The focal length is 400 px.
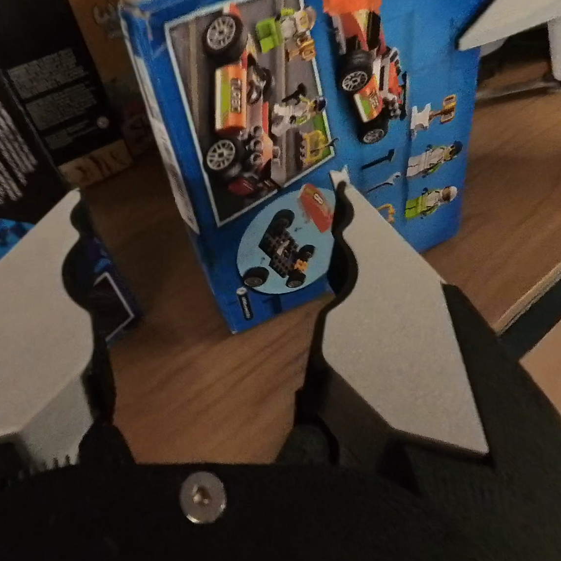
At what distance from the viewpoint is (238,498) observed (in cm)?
5.5

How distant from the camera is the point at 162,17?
108 millimetres

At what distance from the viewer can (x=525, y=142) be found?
30.3 cm

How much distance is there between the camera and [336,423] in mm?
78

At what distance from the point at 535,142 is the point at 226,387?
27.2cm

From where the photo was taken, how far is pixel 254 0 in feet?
0.39

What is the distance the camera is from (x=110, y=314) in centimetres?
21.3

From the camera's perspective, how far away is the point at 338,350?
7.9 cm

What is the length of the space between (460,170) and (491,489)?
0.596 ft

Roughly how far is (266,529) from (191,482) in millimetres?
11

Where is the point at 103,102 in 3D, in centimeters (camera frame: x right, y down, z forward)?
(-16.7, -16.6, 32.9)

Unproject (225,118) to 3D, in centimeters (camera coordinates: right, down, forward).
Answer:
(-2.1, -6.0, 13.8)

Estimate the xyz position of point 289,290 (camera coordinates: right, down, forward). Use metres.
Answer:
(0.003, 0.004, 0.213)

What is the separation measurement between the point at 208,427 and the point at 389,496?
0.14 metres

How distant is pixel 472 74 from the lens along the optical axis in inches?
7.06

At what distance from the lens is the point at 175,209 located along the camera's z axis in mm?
312
